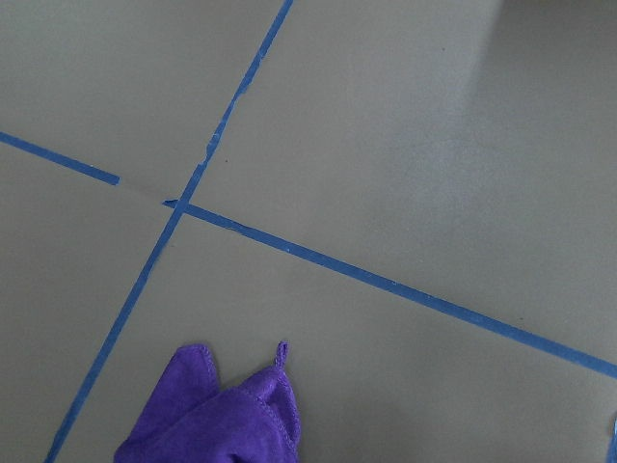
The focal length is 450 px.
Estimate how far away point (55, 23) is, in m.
0.508
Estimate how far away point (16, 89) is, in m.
0.486
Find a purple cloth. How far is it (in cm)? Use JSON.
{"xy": [191, 422], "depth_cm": 33.2}
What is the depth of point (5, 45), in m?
0.506
